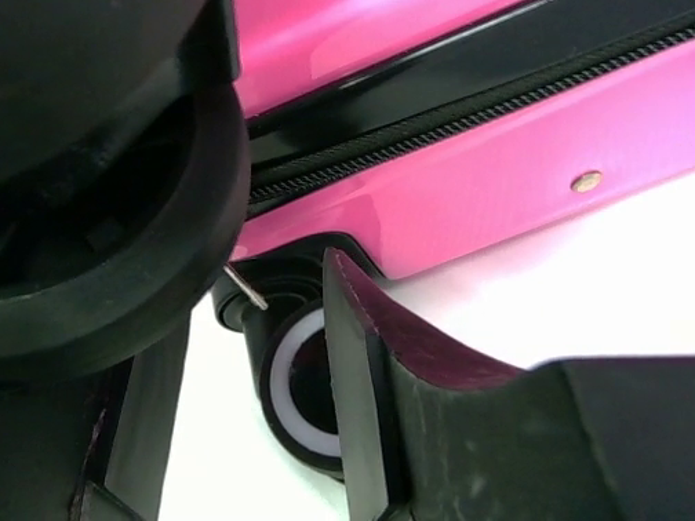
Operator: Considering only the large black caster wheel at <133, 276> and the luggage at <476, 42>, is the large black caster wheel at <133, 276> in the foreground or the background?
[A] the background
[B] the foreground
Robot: B
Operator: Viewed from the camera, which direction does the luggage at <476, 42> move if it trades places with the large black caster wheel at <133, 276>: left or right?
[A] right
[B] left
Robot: B
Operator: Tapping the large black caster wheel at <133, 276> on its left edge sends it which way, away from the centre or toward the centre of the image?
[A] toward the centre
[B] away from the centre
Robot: A
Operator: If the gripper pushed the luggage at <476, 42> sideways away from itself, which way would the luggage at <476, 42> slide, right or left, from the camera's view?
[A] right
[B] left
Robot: A
